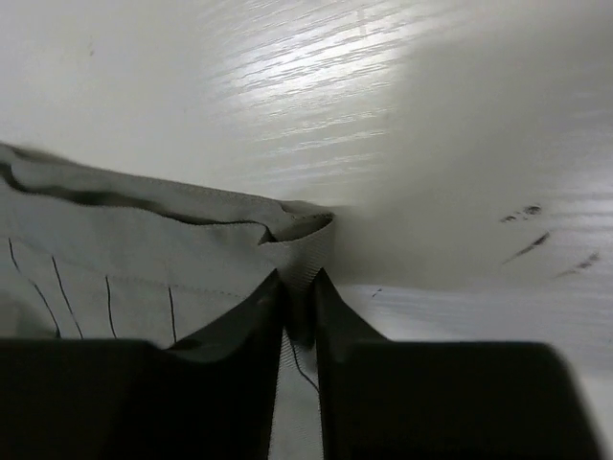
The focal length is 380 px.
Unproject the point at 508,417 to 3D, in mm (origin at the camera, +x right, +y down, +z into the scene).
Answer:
(15, 15, 30)

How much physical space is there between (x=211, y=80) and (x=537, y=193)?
103 mm

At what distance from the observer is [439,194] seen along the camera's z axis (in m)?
0.110

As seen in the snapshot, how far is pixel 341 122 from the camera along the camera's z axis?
11.0 cm

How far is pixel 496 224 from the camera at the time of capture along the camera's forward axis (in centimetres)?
10.8

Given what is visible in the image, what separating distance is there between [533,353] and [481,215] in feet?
0.267

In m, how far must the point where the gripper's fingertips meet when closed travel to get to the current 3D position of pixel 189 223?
0.052

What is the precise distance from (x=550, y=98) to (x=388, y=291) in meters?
0.079

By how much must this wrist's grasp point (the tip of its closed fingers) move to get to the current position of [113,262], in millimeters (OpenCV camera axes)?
(-98, -1, 42)

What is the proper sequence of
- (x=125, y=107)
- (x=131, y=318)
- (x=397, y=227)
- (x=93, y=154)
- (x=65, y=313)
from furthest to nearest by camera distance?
(x=65, y=313) > (x=131, y=318) > (x=93, y=154) > (x=125, y=107) > (x=397, y=227)

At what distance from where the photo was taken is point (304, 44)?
0.103m

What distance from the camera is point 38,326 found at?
0.273 metres

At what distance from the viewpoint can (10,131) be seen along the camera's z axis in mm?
183

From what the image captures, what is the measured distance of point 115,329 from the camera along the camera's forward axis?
0.228 meters

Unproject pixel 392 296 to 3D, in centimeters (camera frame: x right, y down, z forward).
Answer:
(2.8, 2.5, 13.8)

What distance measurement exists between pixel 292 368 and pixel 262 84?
11.8 centimetres

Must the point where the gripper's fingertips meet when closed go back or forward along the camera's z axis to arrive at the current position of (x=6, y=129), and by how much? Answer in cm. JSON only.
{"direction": "forward", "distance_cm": 3.4}

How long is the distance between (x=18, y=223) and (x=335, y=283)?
17.9cm

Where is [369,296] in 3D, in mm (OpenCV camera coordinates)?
(21, 26, 143)

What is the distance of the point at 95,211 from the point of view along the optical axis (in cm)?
17.2

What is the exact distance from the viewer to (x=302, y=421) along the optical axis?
0.190 meters

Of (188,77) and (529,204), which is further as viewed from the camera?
(188,77)

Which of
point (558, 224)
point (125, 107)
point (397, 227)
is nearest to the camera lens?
point (558, 224)

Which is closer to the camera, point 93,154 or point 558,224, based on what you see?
point 558,224

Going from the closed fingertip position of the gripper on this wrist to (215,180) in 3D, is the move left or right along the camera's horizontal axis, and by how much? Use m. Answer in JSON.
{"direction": "left", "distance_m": 0.032}

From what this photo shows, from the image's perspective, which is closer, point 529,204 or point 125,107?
point 529,204

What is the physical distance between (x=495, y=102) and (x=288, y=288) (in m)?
0.086
